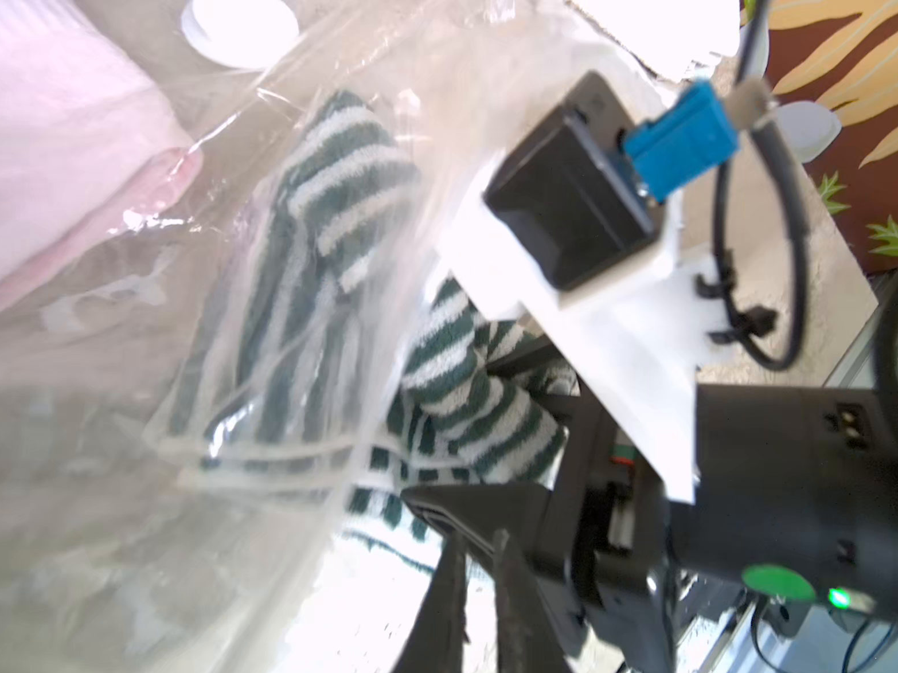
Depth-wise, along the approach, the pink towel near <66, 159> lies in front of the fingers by 0.13 meters.
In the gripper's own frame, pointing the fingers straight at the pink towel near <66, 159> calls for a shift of 0.20 meters to the left and 0.08 meters up.
